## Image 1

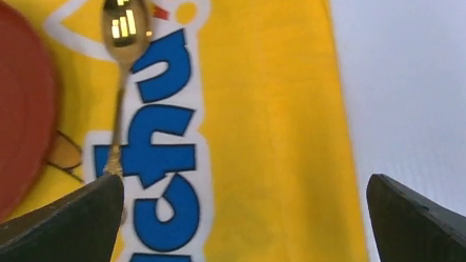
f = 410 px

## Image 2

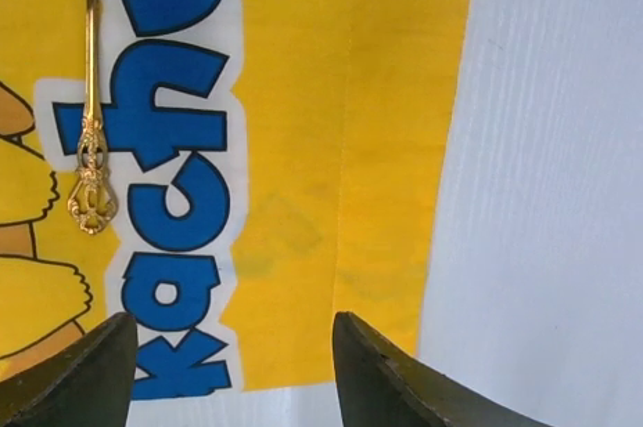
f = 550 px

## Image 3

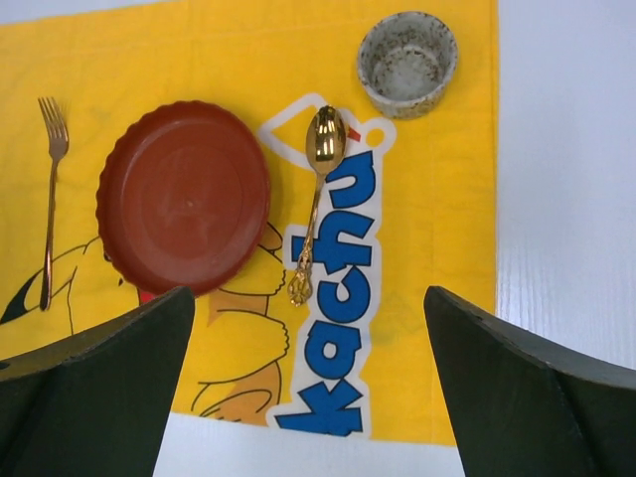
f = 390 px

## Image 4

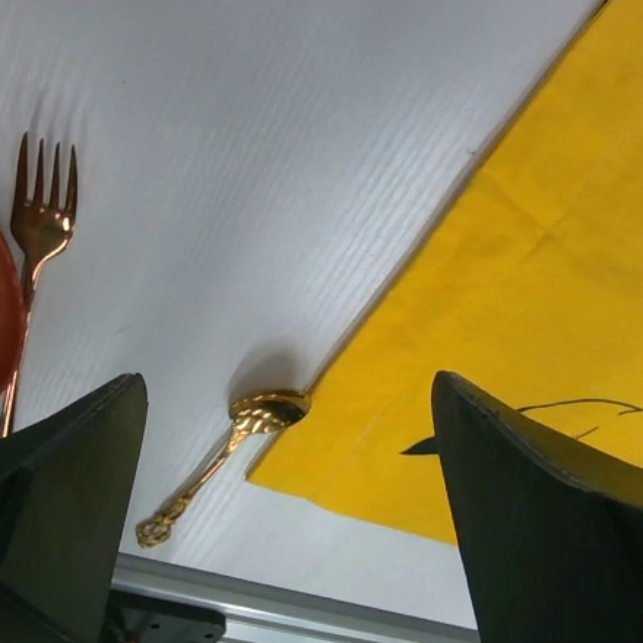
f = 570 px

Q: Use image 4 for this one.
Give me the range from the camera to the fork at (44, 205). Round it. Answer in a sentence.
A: The distance from the camera to the fork at (44, 205) is 23 centimetres.
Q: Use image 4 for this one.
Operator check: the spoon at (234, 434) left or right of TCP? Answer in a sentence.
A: To line up with the spoon at (234, 434), the gripper must shift left.
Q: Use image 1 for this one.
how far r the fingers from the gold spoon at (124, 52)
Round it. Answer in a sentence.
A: Measured at the fingertips, my distance to the gold spoon at (124, 52) is 16 centimetres.
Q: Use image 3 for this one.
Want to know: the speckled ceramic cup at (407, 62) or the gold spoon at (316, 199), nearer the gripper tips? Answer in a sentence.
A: The jaws are nearer to one of the speckled ceramic cup at (407, 62) and the gold spoon at (316, 199), namely the gold spoon.
